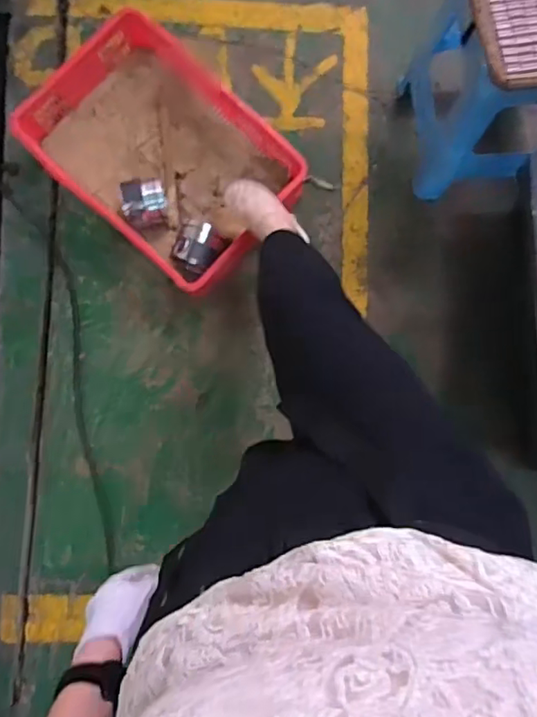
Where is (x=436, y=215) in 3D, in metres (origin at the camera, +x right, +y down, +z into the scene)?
(0.443, -0.376, 1.392)

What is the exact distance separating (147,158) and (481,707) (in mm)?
1451

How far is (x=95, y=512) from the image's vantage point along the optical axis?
1420 mm

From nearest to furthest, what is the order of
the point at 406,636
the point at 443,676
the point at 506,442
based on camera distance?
1. the point at 443,676
2. the point at 406,636
3. the point at 506,442

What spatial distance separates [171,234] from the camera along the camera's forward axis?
1.44 metres

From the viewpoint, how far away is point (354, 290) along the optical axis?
1.43 meters

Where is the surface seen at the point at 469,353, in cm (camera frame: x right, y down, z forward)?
(53.8, -1.5, 142.1)

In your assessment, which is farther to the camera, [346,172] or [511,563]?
[346,172]

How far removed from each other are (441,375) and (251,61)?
1005mm

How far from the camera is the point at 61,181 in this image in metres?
1.43

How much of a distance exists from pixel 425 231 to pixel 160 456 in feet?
2.96

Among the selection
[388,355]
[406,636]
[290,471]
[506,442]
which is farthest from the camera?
[506,442]

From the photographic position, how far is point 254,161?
1437mm

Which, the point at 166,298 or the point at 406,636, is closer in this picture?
the point at 406,636

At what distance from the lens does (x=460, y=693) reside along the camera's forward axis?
0.690 feet

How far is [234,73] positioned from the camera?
4.906 feet

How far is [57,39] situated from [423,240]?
110.9 centimetres

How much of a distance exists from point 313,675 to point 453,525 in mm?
205

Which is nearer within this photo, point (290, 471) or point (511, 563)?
point (511, 563)

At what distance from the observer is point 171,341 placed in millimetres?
1422

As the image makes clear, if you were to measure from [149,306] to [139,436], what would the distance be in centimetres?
33.0

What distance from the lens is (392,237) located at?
4.744 feet

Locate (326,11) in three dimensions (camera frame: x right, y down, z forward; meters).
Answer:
(0.165, -0.967, 1.476)
